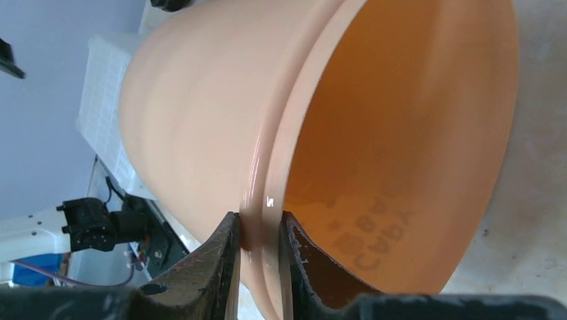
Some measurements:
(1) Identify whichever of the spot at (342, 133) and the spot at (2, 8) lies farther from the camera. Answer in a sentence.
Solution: As for the spot at (342, 133) and the spot at (2, 8), the farther away is the spot at (2, 8).
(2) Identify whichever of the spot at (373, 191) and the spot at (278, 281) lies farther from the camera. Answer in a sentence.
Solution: As for the spot at (373, 191) and the spot at (278, 281), the farther away is the spot at (373, 191).
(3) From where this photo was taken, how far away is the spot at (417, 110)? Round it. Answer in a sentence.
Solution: The spot at (417, 110) has a depth from the camera of 26 centimetres.
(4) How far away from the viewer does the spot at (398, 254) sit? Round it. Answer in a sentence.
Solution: The z-distance from the camera to the spot at (398, 254) is 25 centimetres.
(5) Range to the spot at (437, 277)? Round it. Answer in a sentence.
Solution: The estimated depth of the spot at (437, 277) from the camera is 25 centimetres.
